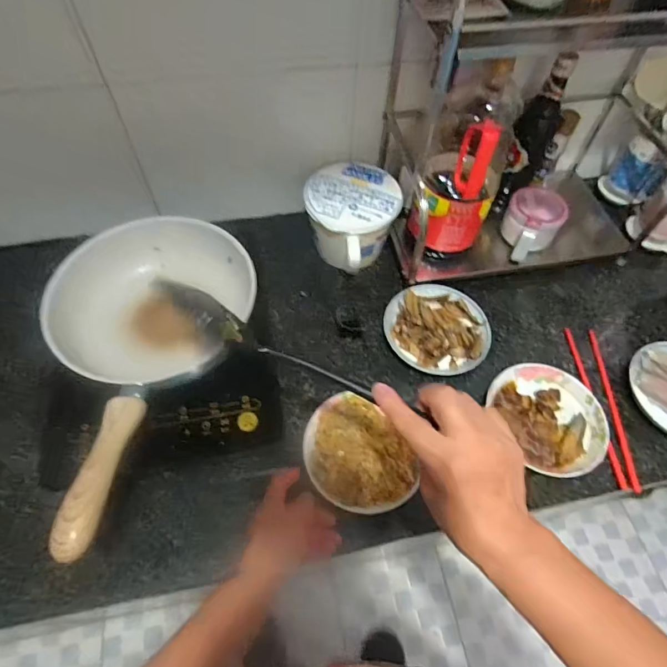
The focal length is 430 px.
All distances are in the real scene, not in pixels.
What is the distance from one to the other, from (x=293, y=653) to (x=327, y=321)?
3.083 feet

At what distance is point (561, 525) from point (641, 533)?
0.819 feet

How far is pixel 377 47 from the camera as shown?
0.610 meters

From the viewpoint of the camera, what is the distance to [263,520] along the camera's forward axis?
0.436 m

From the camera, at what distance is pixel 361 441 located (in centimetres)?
52.4

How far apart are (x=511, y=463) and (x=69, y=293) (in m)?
0.541

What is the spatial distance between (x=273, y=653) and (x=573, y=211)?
49.63 inches

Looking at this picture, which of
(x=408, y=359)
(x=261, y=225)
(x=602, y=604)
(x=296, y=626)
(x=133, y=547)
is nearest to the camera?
(x=602, y=604)

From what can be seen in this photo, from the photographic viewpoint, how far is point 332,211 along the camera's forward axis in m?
0.646

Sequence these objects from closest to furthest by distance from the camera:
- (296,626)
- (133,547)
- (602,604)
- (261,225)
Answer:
(602,604) → (133,547) → (261,225) → (296,626)

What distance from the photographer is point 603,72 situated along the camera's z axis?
0.708 m

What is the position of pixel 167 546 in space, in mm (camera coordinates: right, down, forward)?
(-193, 249, 506)

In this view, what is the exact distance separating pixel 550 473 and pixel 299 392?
0.342m

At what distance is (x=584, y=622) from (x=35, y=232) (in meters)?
1.057

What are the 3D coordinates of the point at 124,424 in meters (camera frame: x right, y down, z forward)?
(-0.214, 0.093, 0.443)

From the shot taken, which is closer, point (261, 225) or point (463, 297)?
point (463, 297)

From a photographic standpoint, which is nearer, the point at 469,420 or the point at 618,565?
the point at 469,420

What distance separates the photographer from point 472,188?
0.592 meters

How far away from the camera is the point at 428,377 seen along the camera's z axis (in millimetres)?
631

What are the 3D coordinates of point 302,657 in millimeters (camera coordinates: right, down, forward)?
(-79, 828, 1106)

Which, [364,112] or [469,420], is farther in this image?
[364,112]

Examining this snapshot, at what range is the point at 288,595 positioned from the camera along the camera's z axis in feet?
3.818

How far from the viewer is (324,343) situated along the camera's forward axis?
66.6cm
